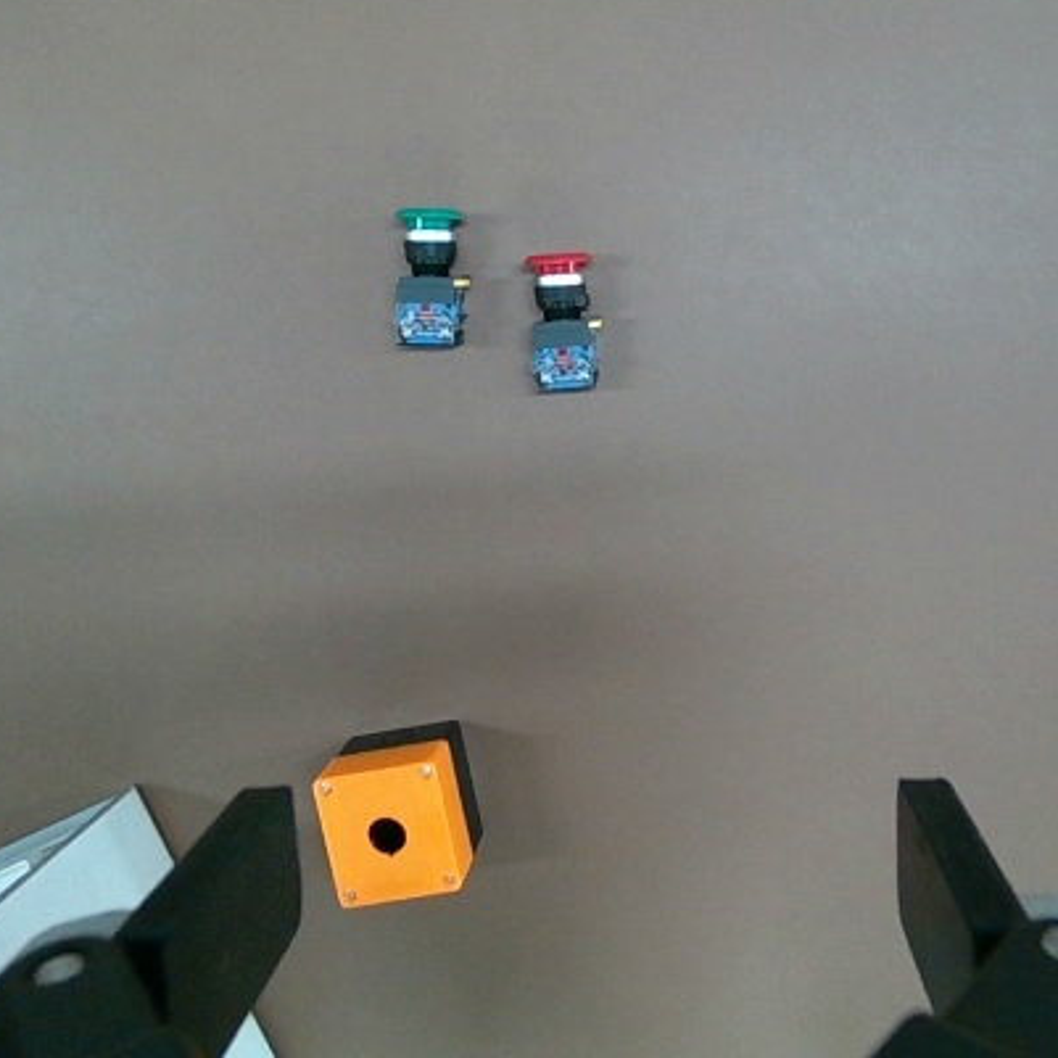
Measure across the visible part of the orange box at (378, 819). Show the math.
Actual size ≈ 8.6 cm
Opposite edges: (323, 831), (473, 800)
Size in pixels = √((473 − 323)² + (831 − 800)²) = 153 px
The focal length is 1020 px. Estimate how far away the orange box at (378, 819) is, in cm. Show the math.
Distance = focal length × actual size / size in pixels = 1020 × 8.6 / 153 = 57.3 cm
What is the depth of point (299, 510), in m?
0.624
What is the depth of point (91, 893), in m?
0.558
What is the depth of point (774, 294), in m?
0.604
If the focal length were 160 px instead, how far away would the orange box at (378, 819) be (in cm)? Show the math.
Distance = focal length × actual size / size in pixels = 160 × 8.6 / 153 = 9.0 cm
